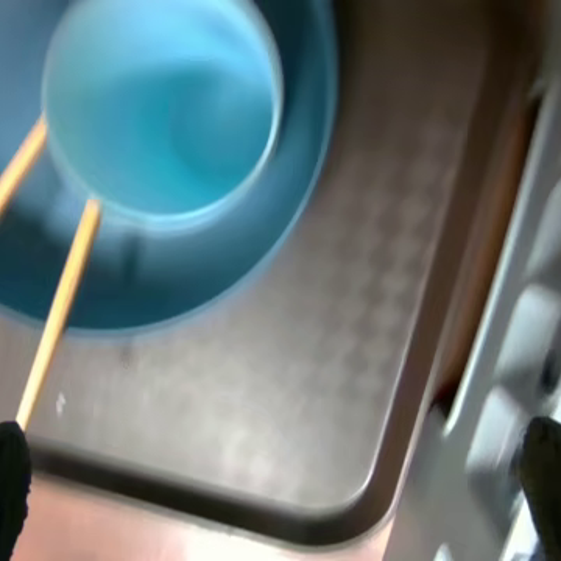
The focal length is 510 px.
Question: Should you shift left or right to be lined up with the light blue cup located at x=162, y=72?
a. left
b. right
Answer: a. left

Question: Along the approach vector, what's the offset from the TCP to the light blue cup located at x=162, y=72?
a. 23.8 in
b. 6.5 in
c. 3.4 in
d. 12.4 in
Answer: b. 6.5 in

